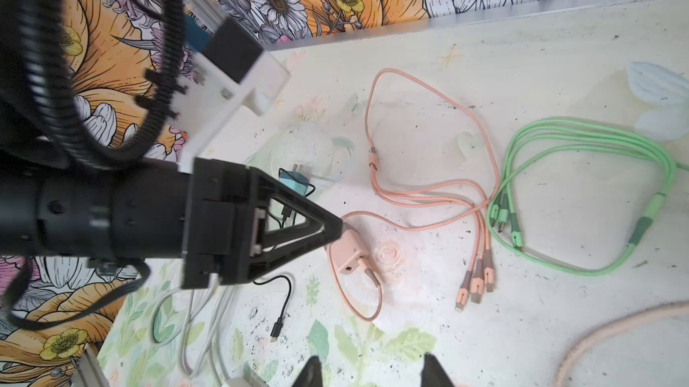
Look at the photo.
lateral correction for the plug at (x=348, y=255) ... left
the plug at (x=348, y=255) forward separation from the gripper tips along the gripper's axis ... 0.204 metres
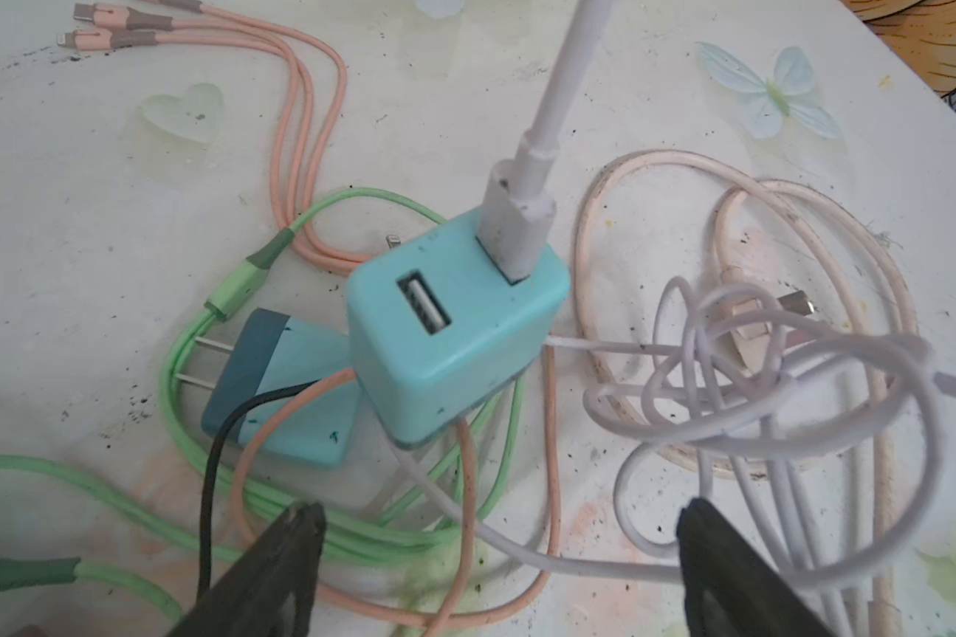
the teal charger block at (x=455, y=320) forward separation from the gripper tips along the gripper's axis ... 0.015 metres
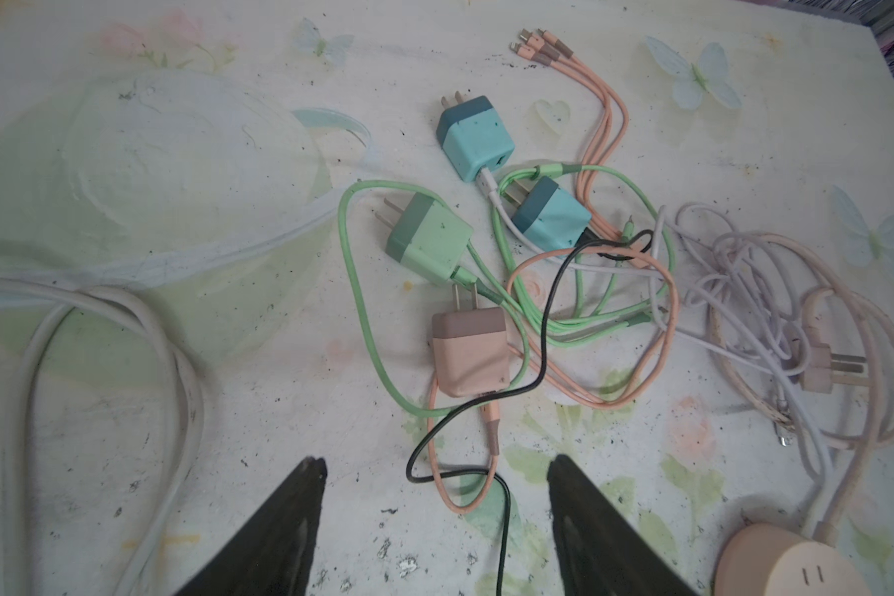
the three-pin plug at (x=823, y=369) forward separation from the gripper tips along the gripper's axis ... 0.133 metres
